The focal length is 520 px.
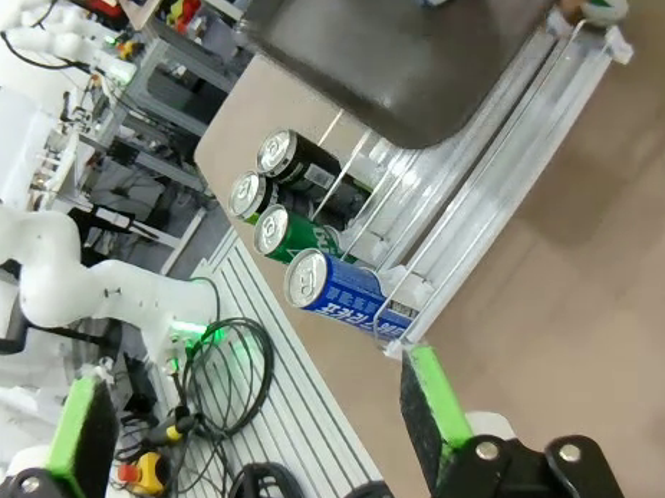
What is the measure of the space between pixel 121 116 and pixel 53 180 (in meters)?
0.489

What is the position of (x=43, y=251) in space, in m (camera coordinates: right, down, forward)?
(-0.502, 0.008, 0.813)

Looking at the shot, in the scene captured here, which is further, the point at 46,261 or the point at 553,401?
the point at 46,261

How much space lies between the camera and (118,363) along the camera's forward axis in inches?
46.73

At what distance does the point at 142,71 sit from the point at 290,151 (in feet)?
7.189

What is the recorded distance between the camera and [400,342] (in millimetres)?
493

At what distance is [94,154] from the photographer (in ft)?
9.999

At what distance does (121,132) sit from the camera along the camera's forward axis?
276.2 centimetres

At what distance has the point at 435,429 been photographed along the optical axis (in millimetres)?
111

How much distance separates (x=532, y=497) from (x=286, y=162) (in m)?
0.452

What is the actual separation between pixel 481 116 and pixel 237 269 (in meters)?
0.647

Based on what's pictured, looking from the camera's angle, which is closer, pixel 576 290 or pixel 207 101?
pixel 576 290

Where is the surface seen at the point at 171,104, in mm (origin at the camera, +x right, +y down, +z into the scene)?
(-884, -803, 2711)

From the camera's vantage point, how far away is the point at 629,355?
35.7 centimetres

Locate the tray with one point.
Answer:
(408, 46)

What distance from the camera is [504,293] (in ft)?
1.504

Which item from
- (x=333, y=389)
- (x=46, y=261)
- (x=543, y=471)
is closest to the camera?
(x=543, y=471)

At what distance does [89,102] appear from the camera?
2663 millimetres
